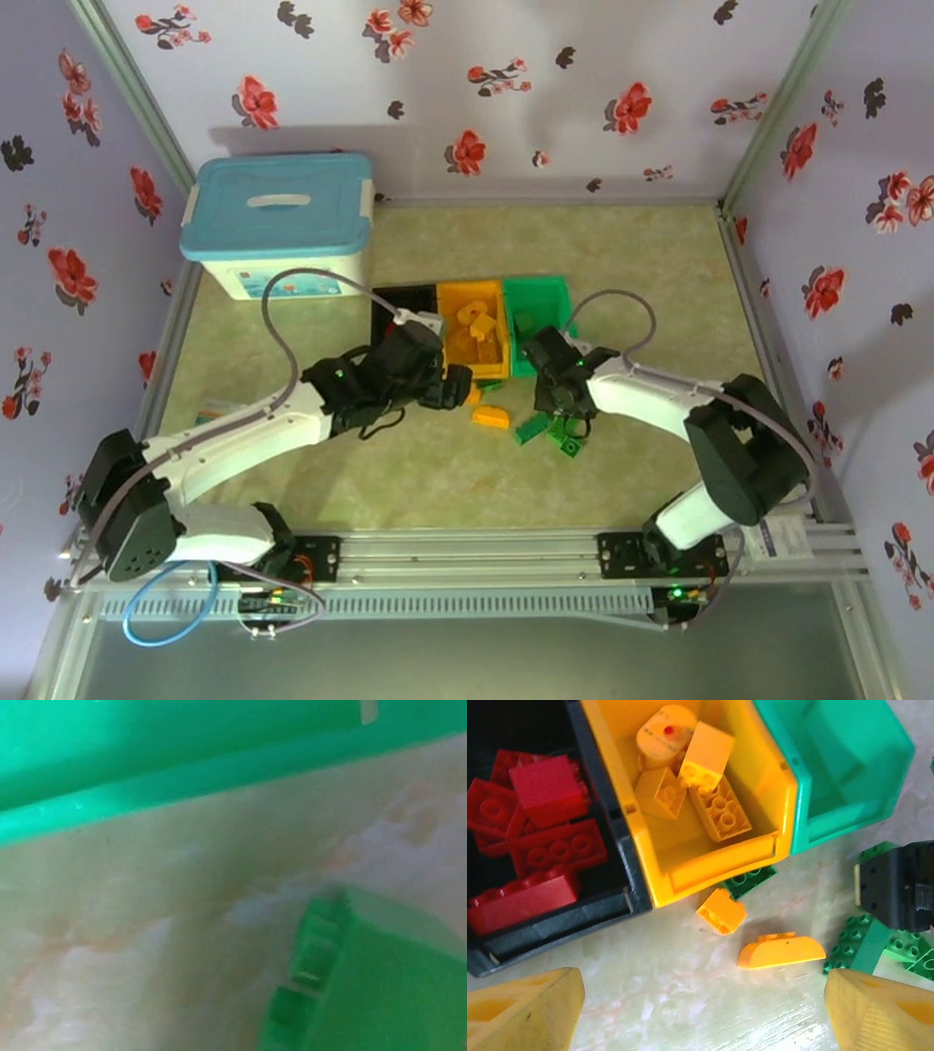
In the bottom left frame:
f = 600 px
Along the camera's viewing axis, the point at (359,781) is 10 centimeters out.
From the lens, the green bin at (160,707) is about 6 centimeters away.
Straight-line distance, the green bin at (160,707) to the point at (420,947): 4 centimeters.
